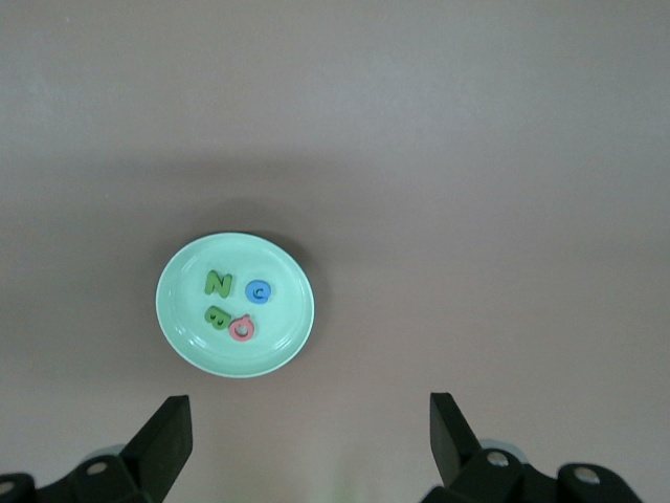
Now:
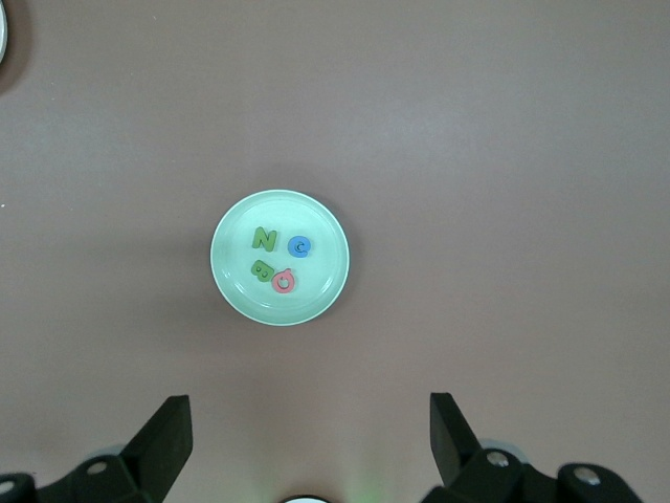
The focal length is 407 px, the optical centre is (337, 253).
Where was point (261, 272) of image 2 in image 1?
[216, 320]
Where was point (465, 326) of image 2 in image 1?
[443, 367]
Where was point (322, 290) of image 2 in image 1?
[287, 338]
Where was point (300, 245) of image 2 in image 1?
[259, 291]
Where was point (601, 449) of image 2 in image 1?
hidden
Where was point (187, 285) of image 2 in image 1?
[134, 334]
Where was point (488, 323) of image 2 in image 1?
[467, 363]
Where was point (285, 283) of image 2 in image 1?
[244, 330]
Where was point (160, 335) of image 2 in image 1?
[109, 387]
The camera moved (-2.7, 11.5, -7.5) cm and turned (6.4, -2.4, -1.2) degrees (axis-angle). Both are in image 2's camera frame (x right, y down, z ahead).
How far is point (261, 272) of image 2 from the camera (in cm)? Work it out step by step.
Match in image 1: (216, 320)
Lens distortion: small
With the camera's turn undone = (216, 320) rotated by (-6.4, 2.4, 1.2) degrees = (230, 364)
Disparity in y = 364 − 272 = 92 px
Pixels from centre = 364 − 253 = 111 px
Depth = (focal length × move down − pixels from centre × move ahead) ÷ disparity = (407 × 11.5 − 111 × (-7.5)) ÷ 92 = (4680.5 − (-832.5)) ÷ 92 = 5513 ÷ 92 = 59.9 cm
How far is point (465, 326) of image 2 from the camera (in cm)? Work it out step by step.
Match in image 1: (443, 367)
Lens distortion: small
With the camera's turn undone = (443, 367) rotated by (-6.4, 2.4, 1.2) degrees = (463, 422)
Disparity in y = 422 − 326 = 96 px
Pixels from centre = 422 − 253 = 169 px
Depth = (focal length × move down − pixels from centre × move ahead) ÷ disparity = (407 × 11.5 − 169 × (-7.5)) ÷ 96 = (4680.5 − (-1267.5)) ÷ 96 = 5948 ÷ 96 = 62.0 cm
